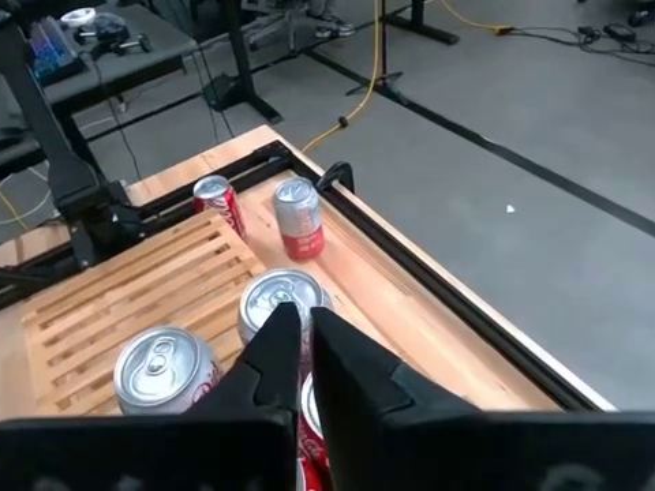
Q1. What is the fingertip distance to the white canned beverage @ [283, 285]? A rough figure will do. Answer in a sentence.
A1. The straight-line distance between the gripper tips and the white canned beverage @ [283, 285] is 18cm.

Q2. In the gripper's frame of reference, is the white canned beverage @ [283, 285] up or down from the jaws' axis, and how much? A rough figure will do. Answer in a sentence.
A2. In gripper coordinates, the vertical correction needed to align with the white canned beverage @ [283, 285] is 7cm down.

